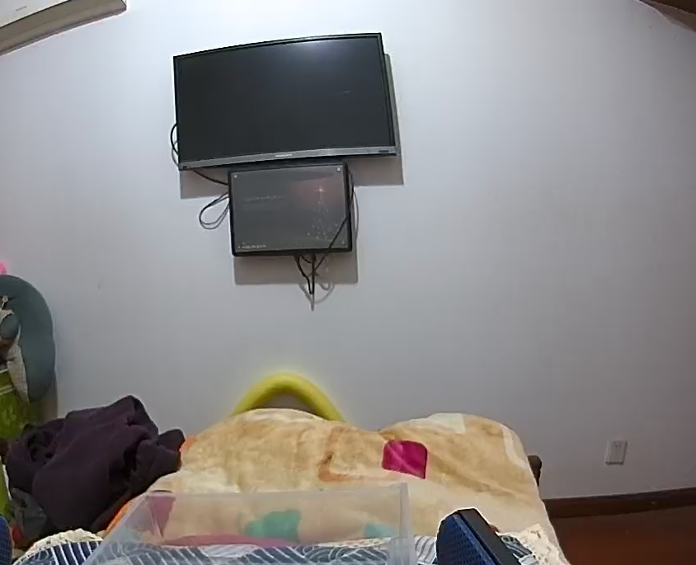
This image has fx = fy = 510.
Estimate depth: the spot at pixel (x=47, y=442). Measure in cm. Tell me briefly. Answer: 92 cm from the camera.
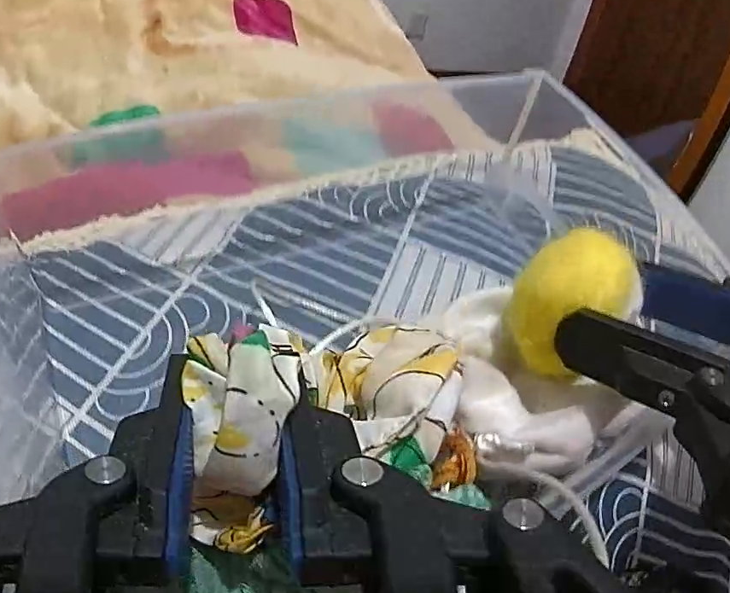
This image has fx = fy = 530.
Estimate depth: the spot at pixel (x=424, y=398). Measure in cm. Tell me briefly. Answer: 12 cm from the camera.
